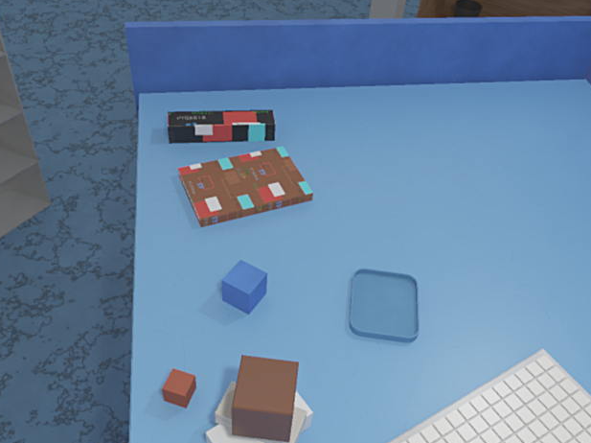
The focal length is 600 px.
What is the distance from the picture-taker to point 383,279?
33.38 inches

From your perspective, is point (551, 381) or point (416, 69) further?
point (416, 69)

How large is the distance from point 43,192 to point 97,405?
0.806 metres

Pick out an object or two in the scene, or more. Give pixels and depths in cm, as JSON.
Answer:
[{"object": "box", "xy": [220, 126], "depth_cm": 102.6}, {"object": "block", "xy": [244, 287], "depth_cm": 77.0}]

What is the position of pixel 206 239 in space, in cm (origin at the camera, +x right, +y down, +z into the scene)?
(-13.1, 2.6, 88.4)

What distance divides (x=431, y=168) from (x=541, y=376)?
1.378ft

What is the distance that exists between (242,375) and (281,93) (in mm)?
703

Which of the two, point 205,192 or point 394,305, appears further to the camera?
point 205,192

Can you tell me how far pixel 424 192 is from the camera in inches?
39.09

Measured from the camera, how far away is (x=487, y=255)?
0.899 metres

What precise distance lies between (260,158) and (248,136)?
0.229ft

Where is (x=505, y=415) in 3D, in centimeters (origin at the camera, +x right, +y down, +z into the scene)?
(24.4, 22.5, 69.5)

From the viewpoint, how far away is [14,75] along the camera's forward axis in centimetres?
256.5

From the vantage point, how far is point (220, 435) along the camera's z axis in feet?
2.098

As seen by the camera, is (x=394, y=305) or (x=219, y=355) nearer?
(x=219, y=355)

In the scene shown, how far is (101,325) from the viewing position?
1699 millimetres

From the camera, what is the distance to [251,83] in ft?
3.859

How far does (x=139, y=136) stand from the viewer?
1.047m
